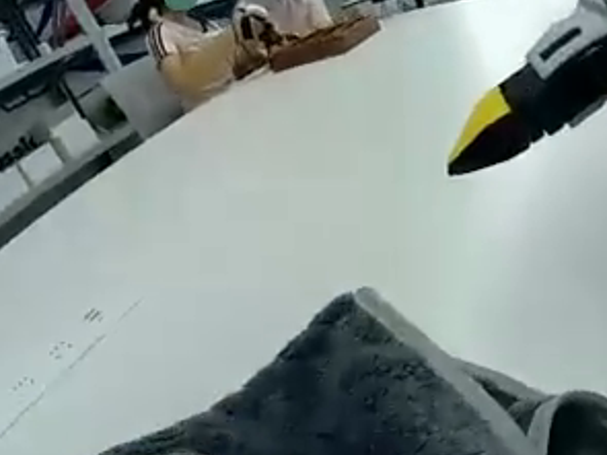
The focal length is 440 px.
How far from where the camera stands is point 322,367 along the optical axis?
14.5cm

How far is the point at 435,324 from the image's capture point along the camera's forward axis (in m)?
0.199

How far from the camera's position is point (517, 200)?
0.858 feet

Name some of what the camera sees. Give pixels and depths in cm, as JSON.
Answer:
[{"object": "towel", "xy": [433, 453], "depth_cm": 9.7}, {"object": "basket", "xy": [326, 38], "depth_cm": 114.1}]

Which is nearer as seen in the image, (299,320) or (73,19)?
(299,320)

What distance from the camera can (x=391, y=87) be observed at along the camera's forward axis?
60.3cm

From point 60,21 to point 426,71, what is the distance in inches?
112.18

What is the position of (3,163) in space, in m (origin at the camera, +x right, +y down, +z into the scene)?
(-1.759, -0.449, 2.152)

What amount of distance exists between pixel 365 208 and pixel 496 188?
0.100 m

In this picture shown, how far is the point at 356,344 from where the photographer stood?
0.465 ft

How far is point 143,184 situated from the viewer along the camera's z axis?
65.4 cm

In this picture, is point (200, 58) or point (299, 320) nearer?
point (299, 320)

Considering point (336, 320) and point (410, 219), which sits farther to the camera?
point (410, 219)

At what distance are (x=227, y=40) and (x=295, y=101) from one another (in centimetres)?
77.8

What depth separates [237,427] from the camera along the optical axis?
14.5cm

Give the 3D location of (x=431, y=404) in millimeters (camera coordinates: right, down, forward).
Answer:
(38, 46, 110)

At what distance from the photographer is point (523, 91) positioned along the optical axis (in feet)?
0.597

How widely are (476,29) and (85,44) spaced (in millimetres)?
2017
